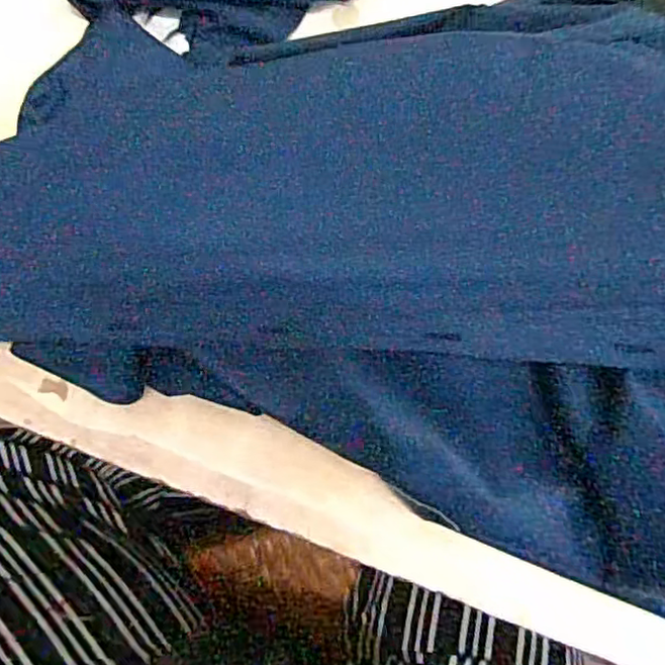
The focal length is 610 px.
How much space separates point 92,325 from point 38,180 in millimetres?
110

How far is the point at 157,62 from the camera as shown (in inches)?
16.48

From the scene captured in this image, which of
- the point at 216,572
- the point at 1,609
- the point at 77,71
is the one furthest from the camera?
the point at 216,572

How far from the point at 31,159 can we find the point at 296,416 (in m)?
0.24

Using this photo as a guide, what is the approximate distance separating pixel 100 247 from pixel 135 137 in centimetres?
8.7

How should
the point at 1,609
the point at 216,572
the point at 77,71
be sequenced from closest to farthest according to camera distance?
the point at 77,71 → the point at 1,609 → the point at 216,572

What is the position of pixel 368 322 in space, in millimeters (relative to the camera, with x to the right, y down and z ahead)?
(20, -9, 388)

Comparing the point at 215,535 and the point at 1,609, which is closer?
the point at 1,609

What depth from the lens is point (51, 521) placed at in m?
0.56

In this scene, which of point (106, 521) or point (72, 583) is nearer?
point (72, 583)

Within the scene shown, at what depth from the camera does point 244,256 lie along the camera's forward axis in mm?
386

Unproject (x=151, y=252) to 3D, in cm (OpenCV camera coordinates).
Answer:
(-11.7, -5.3, 37.5)

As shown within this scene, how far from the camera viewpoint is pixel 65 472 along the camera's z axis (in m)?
0.62

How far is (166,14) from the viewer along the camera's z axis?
438 mm

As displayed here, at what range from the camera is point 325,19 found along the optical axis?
17.98 inches

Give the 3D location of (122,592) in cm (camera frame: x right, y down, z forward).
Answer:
(-17.2, 20.3, 52.2)

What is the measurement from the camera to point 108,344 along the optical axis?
1.156 ft

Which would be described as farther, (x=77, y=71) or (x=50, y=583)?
(x=50, y=583)

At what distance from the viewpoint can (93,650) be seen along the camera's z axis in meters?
0.49

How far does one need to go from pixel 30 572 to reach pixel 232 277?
0.33 m

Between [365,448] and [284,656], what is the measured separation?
238 mm

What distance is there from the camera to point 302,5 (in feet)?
1.50

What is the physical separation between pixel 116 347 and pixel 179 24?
0.861ft
